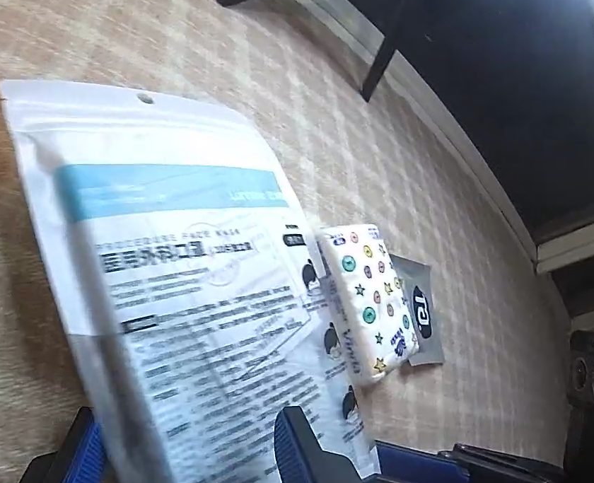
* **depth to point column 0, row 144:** 118 mm.
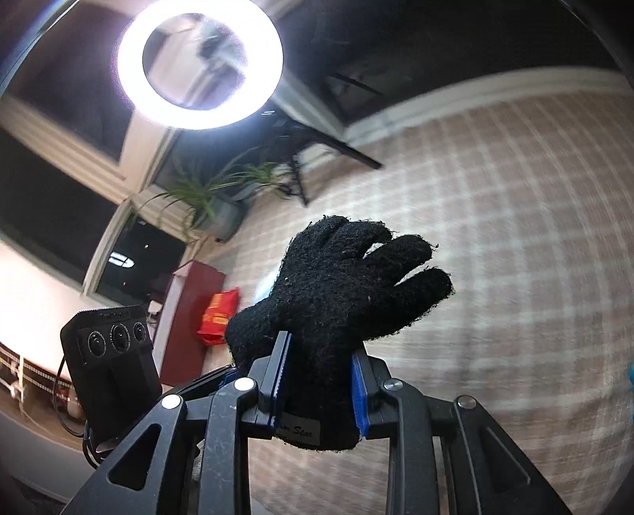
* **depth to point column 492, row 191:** 228 mm.
